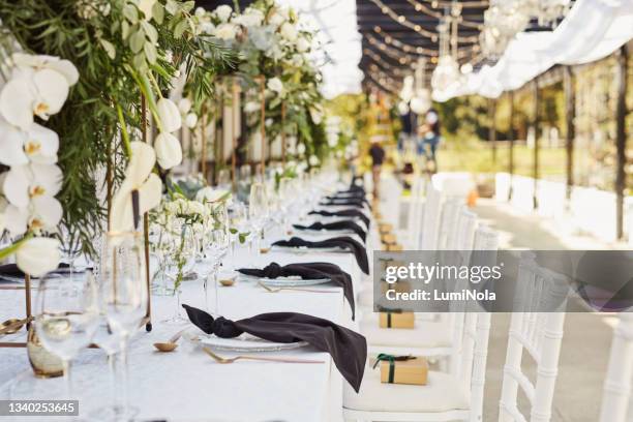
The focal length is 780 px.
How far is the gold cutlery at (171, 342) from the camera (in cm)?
169.5
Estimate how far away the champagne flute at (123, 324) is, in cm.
124.0
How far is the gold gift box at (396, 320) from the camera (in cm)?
337.1
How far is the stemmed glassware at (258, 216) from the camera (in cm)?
282.6
